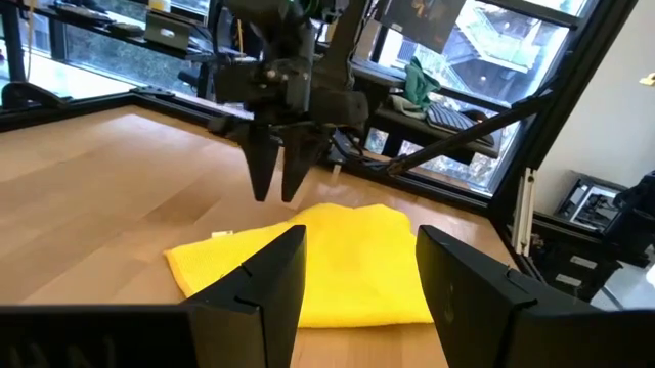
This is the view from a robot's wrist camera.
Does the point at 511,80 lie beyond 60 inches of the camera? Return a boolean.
true

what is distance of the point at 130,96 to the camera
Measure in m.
0.633 metres

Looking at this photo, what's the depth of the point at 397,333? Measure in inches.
12.1 inches

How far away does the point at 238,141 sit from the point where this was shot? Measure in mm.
369 millimetres

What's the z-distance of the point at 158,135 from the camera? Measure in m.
0.551 metres

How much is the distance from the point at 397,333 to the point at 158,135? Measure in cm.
48.2 centimetres

